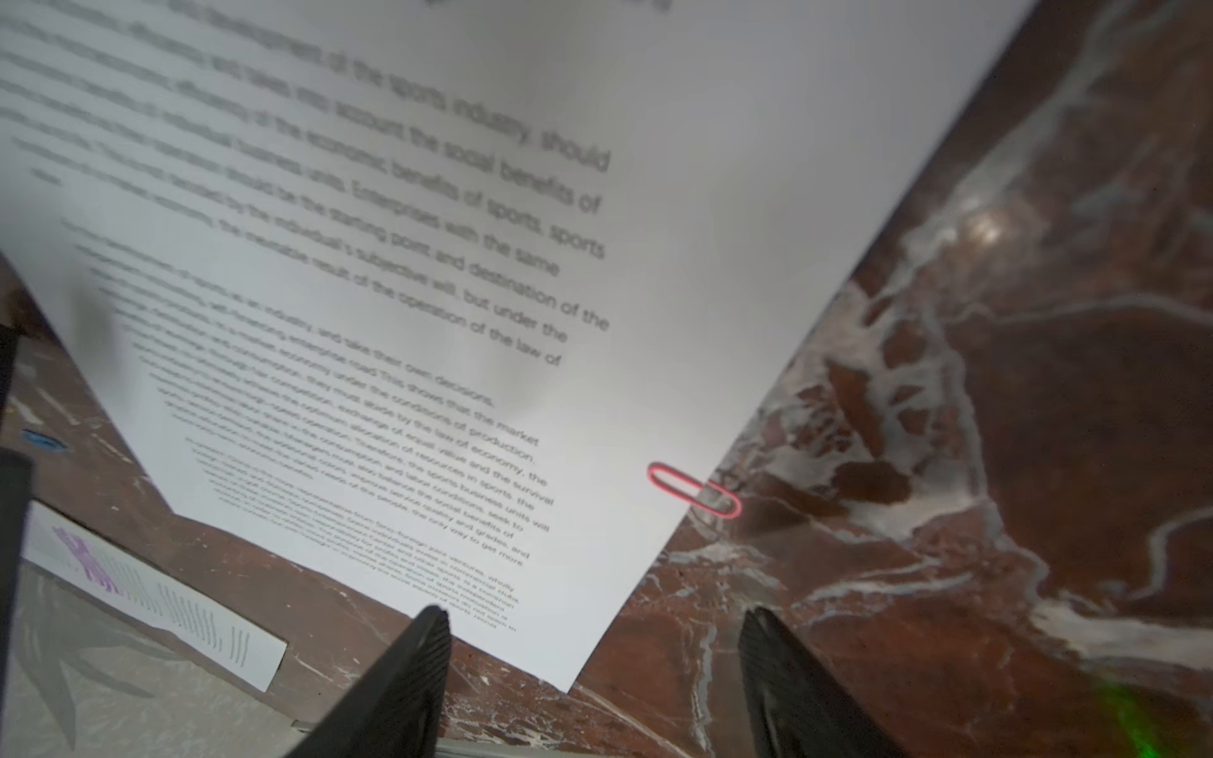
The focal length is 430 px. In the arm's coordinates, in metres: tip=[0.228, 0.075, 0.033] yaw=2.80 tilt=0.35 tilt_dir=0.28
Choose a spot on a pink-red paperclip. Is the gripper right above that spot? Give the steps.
Pink-red paperclip: at (671, 472)
Going straight down, the gripper lands at: (624, 519)
Gap right in the image ≈ 0.011 m
Gap up in the image ≈ 0.021 m
Image right, in the arm's axes = (cos(yaw), sin(yaw)) = (cos(2.80), sin(2.80)) = (-0.942, 0.335)
Image up, in the arm's axes = (-sin(yaw), cos(yaw)) = (-0.335, -0.942)
Move = gap right * image right + gap up * image up = 0.011 * (-0.942, 0.335) + 0.021 * (-0.335, -0.942) = (-0.017, -0.016) m
Goal = tip + move = (0.228, 0.075) + (-0.017, -0.016) = (0.211, 0.059) m
Distance to move = sqrt((-0.017)^2 + (-0.016)^2) = 0.023 m
Lined up (within 0.02 m)? 0.023 >= 0.02, so no
